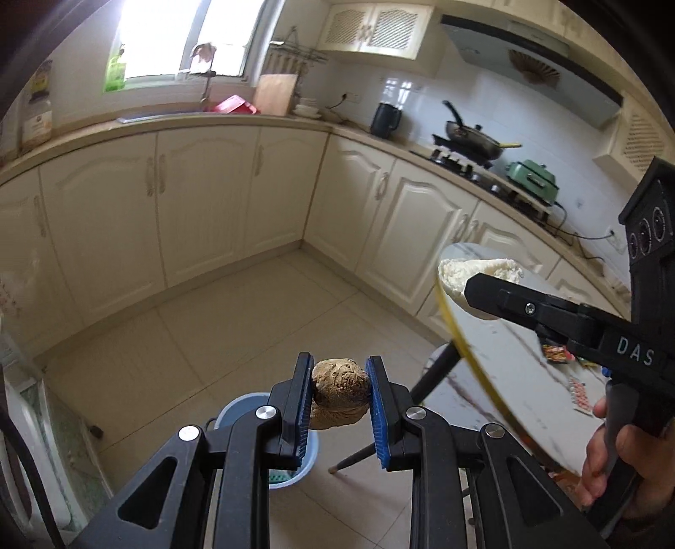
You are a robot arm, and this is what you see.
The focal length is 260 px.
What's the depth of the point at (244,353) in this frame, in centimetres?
The camera is 110.5 cm from the point at (244,353).
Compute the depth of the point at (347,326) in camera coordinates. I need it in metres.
It's about 1.398 m away.
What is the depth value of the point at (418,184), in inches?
About 47.2 in from the camera.
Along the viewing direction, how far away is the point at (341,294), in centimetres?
158.4 cm.
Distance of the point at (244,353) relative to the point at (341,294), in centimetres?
Around 67.6 cm.
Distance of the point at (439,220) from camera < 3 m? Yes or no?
yes
